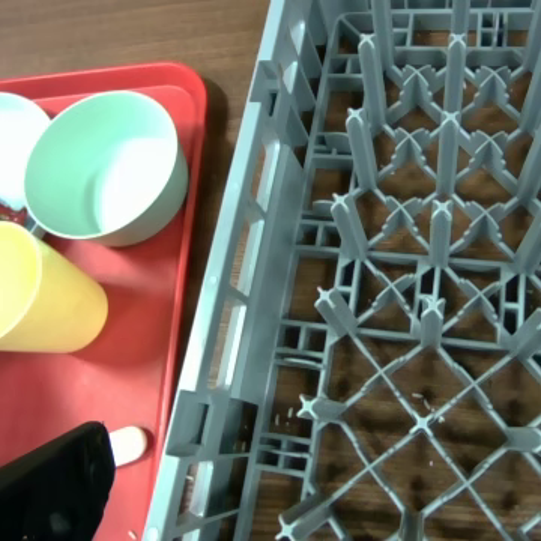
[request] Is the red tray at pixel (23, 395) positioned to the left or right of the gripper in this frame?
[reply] left
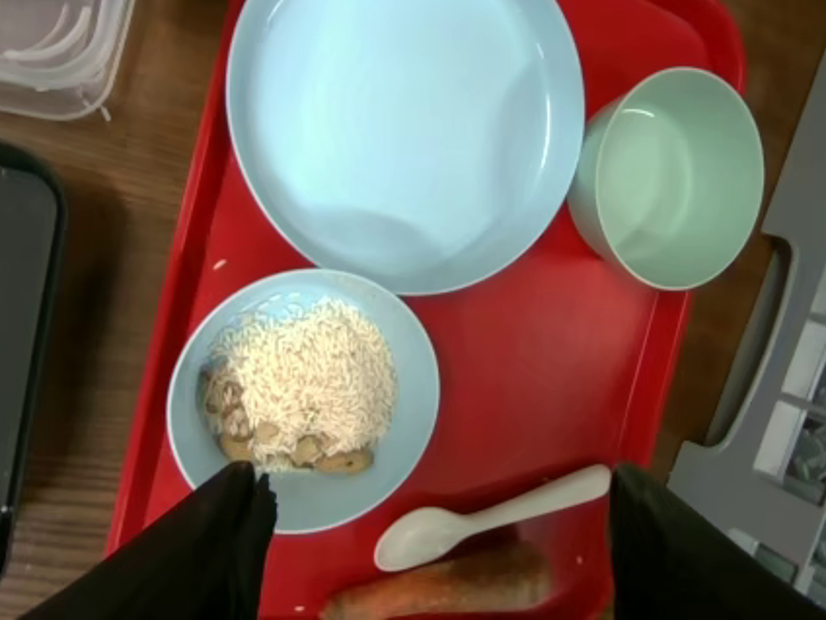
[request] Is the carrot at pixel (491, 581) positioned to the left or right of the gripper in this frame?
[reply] right
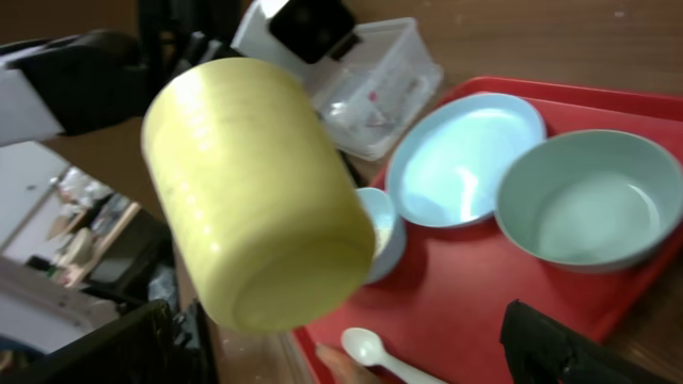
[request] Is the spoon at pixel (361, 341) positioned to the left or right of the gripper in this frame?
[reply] right
